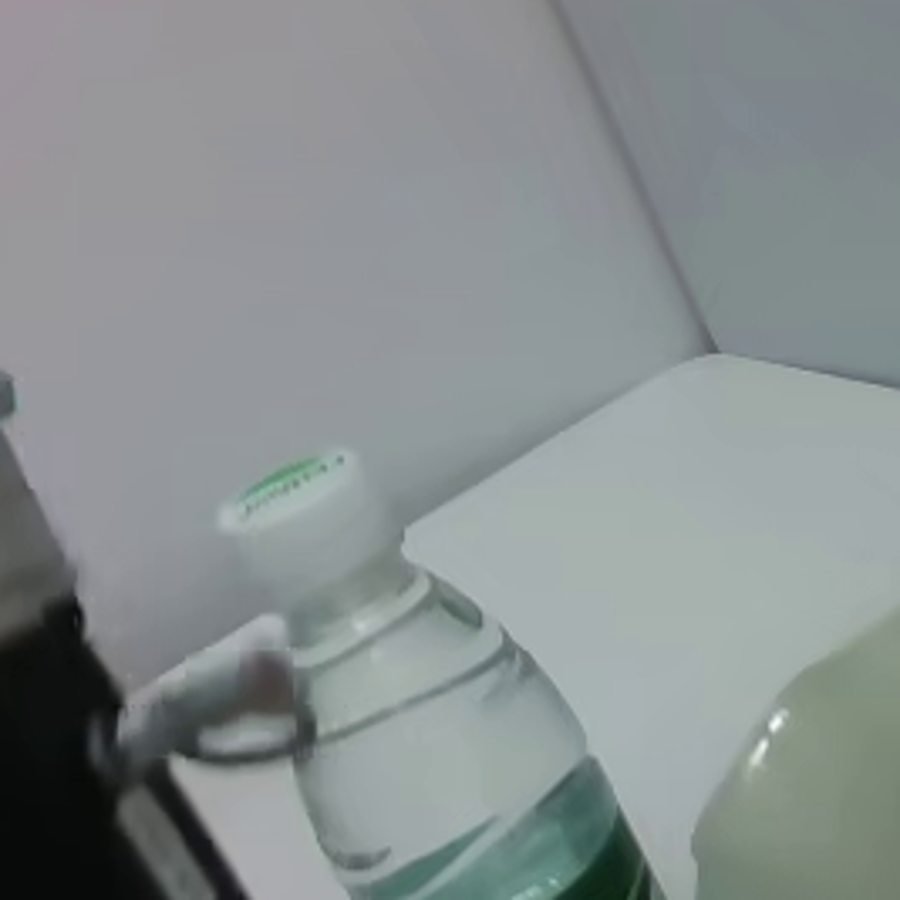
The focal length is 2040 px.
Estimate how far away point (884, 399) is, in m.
0.807
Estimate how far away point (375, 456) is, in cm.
89.4
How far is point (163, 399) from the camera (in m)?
0.851
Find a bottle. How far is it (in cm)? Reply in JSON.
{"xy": [480, 847], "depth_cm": 41.6}
